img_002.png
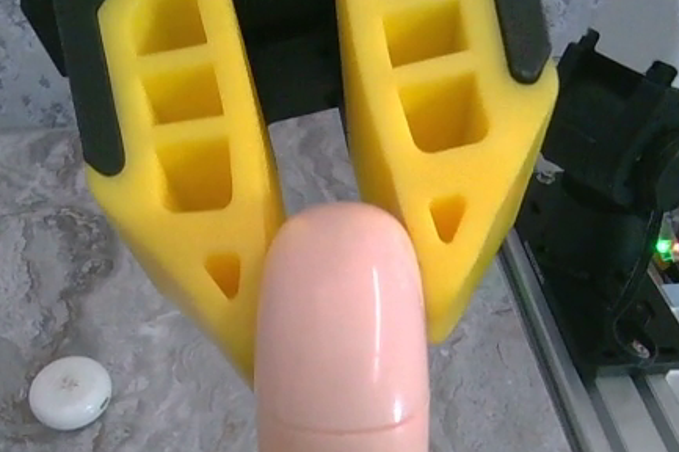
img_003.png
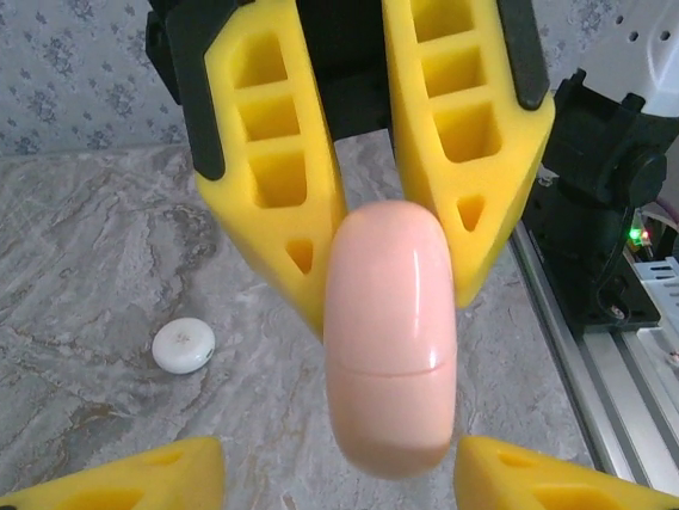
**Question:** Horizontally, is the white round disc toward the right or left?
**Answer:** Left

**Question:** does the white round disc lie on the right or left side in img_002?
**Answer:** Left

